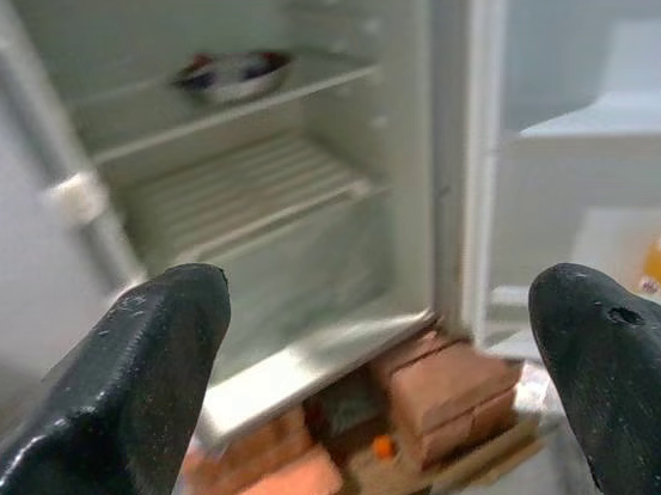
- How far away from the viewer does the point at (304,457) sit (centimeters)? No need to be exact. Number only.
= 86
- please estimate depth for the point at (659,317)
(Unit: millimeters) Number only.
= 71
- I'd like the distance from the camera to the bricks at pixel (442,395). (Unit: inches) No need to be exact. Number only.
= 31
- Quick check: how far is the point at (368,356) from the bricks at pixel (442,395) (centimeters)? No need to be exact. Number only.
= 14
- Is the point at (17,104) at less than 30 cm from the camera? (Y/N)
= N
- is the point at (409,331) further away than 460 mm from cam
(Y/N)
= Y
